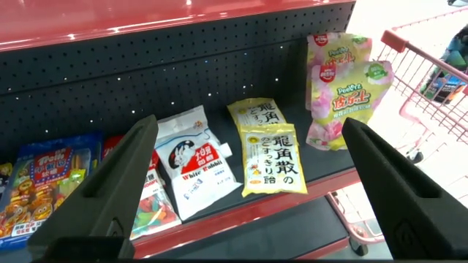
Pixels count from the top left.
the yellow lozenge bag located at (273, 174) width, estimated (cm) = 12.3
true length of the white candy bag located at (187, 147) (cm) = 21.3
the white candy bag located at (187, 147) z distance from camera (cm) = 51.8
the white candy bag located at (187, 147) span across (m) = 0.124
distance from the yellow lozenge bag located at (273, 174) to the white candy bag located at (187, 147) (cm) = 19.1
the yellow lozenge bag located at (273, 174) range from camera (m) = 0.499
